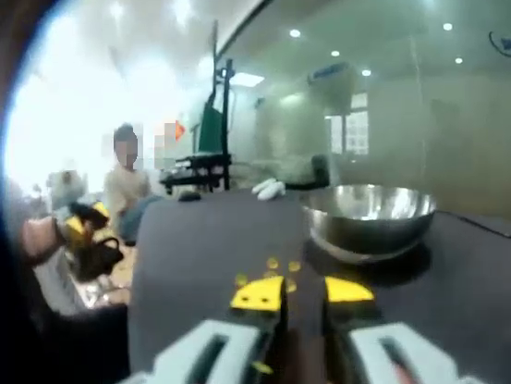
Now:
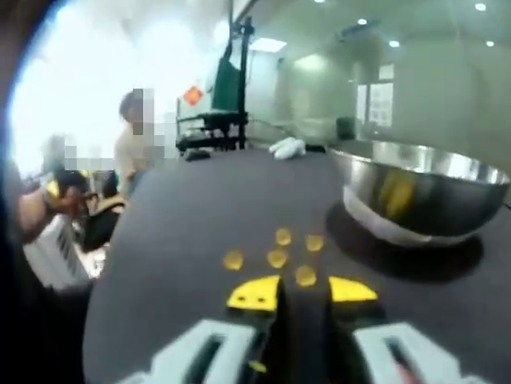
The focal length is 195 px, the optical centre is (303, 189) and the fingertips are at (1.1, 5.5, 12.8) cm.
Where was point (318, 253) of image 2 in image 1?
[297, 273]
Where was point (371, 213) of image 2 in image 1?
[331, 246]
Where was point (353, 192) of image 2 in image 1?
[317, 231]
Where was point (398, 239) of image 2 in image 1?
[354, 259]
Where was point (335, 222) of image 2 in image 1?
[310, 250]
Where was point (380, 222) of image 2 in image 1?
[339, 251]
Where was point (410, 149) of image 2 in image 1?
[362, 190]
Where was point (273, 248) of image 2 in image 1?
[266, 270]
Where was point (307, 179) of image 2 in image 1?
[287, 218]
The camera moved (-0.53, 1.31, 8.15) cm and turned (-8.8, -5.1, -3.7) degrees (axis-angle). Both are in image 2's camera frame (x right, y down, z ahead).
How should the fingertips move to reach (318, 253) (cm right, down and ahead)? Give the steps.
In image 1: (297, 273)
Lens distortion: too large to triangulate
Depth by eye ≈ 16.6 cm
Right of the camera ≈ 1.3 cm
Down from the camera ≈ 5.7 cm
From the fingertips = (right, down, depth) − fingertips = (1.3, 5.7, 16.6) − (1.1, 5.5, 12.8) = (0.2, 0.2, 3.8) cm
Between the fingers? no
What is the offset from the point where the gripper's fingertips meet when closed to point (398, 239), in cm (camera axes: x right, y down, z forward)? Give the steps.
In image 1: (354, 259)
Lens distortion: too large to triangulate
Depth by eye ≈ 13.4 cm
Right of the camera ≈ 7.3 cm
Down from the camera ≈ 3.8 cm
From the fingertips = (right, down, depth) − fingertips = (7.3, 3.8, 13.4) − (1.1, 5.5, 12.8) = (6.2, -1.7, 0.6) cm
Between the fingers? no
